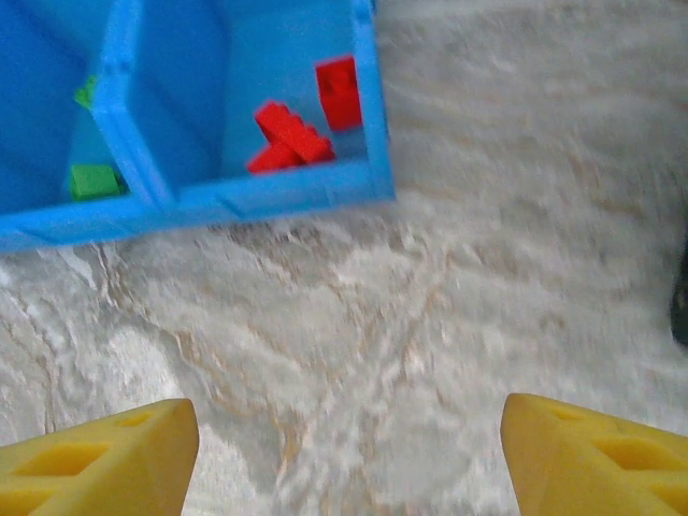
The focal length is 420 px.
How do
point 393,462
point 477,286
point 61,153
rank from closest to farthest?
point 393,462 → point 477,286 → point 61,153

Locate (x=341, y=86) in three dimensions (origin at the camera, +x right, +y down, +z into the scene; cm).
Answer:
(-0.3, -12.1, 29.5)

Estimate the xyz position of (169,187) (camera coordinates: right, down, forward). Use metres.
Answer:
(-0.112, -0.045, 0.266)

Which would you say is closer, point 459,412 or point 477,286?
point 459,412

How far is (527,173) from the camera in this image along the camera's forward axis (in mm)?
292

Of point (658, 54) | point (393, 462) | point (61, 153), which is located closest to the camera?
point (393, 462)

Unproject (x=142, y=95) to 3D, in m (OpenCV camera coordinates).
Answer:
(-0.122, -0.098, 0.250)

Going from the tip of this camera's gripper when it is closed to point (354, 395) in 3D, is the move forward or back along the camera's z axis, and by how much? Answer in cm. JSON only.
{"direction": "forward", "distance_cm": 17.2}

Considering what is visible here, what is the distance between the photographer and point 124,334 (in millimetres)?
311

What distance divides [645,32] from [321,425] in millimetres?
367

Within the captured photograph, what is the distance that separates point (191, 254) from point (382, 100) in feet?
0.617

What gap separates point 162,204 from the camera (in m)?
0.272

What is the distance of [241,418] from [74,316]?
16.3 centimetres

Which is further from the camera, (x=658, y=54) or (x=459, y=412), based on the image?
(x=658, y=54)

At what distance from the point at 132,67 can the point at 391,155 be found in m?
0.180

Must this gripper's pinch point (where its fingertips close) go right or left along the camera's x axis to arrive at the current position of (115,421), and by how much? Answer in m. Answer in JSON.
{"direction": "left", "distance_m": 0.045}

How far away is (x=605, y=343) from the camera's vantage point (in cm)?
24.7

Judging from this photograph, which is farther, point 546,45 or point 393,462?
point 546,45

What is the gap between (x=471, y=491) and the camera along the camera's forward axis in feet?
0.771

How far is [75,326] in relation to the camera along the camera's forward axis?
32.2 centimetres

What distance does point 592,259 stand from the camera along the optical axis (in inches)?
10.41

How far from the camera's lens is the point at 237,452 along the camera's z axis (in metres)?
0.267

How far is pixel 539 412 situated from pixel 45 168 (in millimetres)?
415

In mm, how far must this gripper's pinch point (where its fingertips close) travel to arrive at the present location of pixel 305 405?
187

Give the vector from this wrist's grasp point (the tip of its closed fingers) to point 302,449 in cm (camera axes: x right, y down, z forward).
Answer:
(-2.8, 8.4, 16.7)

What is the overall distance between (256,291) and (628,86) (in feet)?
1.005

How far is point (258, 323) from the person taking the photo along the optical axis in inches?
11.57
